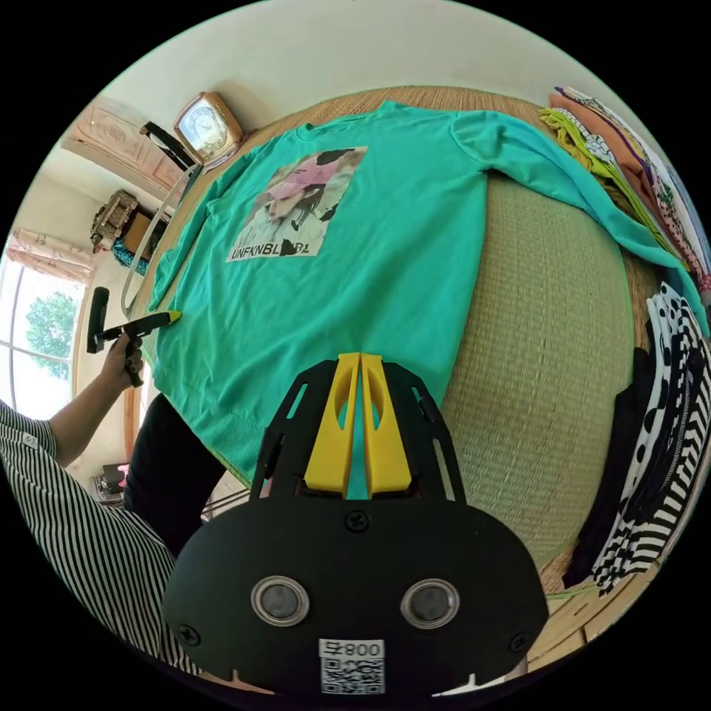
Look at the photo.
Is point (392, 425) less than 5.8 centimetres away from where the picture was taken? Answer: no
Depth estimate for point (509, 241), please. Measure in centimeters. Answer: 14.7 centimetres
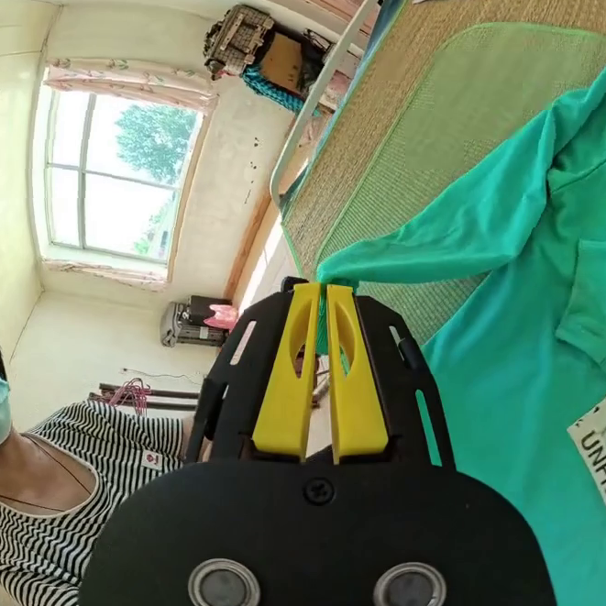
Is point (150, 369) less than 180 centimetres away from where the picture was taken? Answer: no
Depth estimate for point (507, 216), please. Measure in centimeters. Answer: 19.9 centimetres
